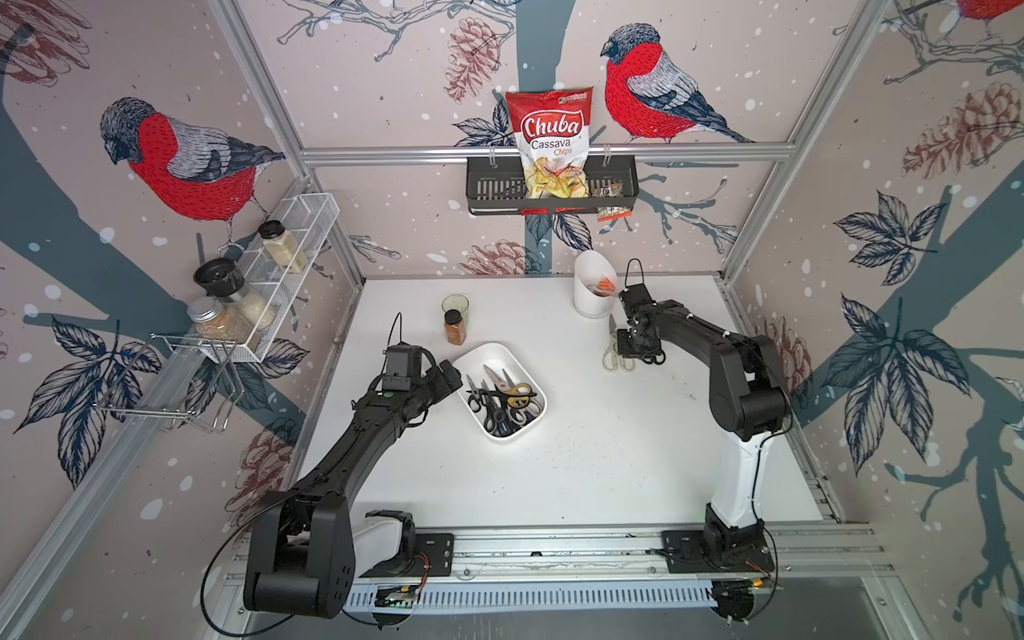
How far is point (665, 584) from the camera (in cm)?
72.2
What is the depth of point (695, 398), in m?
0.963
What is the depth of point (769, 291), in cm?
109.0
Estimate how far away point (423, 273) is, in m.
1.269
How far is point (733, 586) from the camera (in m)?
0.714
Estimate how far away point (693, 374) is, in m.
1.008
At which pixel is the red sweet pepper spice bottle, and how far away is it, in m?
(455, 327), 1.014 m
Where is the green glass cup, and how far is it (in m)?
(453, 302), 1.097 m
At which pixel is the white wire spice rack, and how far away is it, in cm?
(273, 274), 80.6 cm
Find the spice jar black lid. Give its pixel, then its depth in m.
(281, 244), 0.744 m
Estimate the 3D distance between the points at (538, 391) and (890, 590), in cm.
74.8
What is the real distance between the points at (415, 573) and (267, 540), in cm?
40.6
